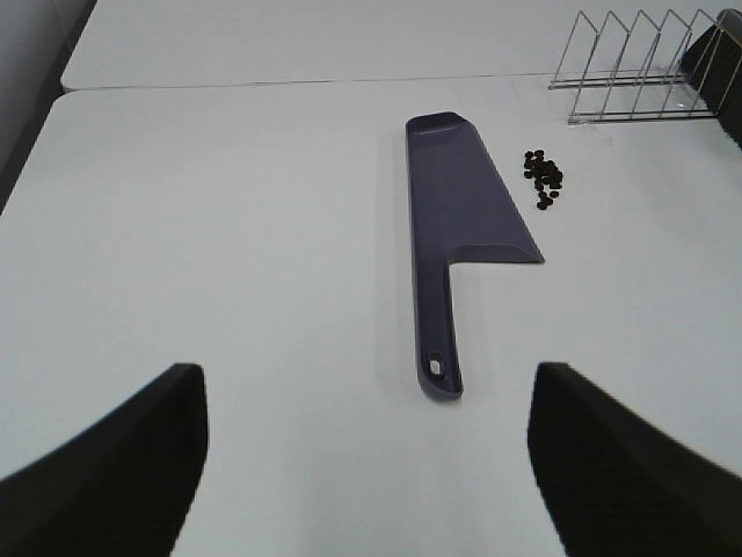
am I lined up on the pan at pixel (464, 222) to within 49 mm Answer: no
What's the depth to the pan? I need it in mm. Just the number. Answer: 499
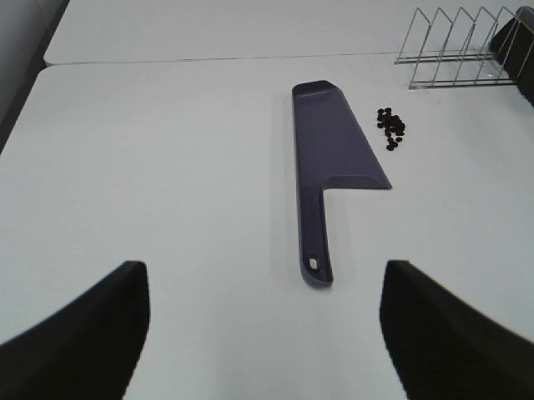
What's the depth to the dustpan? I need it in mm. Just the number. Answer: 500
